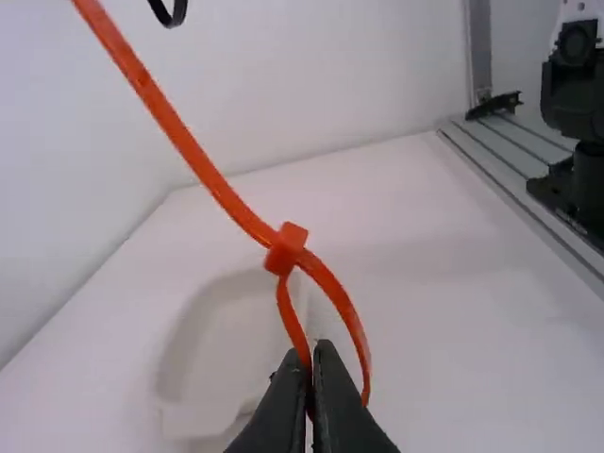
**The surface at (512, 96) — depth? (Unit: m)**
Estimated at 0.714 m.

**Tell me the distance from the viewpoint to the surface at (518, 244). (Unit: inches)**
That's 16.4 in.

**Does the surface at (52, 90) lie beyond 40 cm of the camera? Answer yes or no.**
yes

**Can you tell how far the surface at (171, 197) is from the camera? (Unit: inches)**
About 36.4 in.

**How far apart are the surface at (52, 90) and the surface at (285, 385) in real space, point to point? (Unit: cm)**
About 79.2 cm, straight-line.

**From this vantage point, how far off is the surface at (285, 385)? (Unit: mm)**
Estimated at 70 mm.

